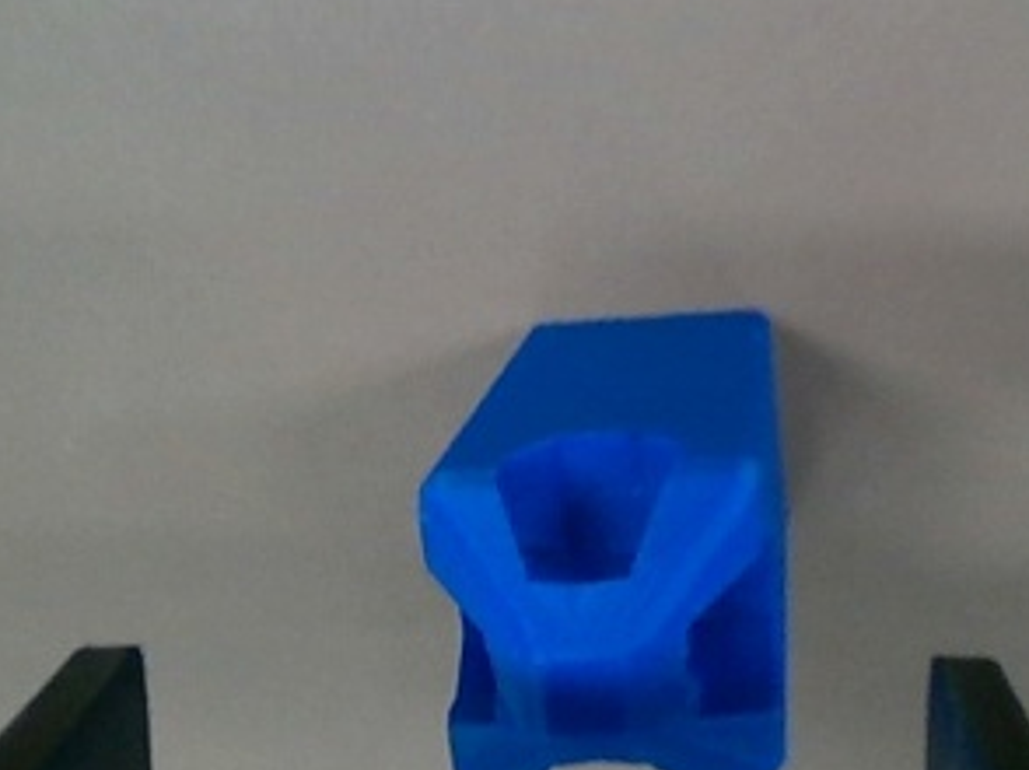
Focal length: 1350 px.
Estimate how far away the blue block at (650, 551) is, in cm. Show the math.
Actual span: about 4.7 cm
Edges: (429, 558), (782, 548)
Apparent span = sqrt((782 - 429)^2 + (558 - 548)^2) = 353 px
Depth = focal length * actual span / apparent span = 1350 * 4.7 / 353 = 18.0 cm
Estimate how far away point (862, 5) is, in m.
0.240
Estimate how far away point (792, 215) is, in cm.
24.7
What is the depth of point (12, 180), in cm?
26.0
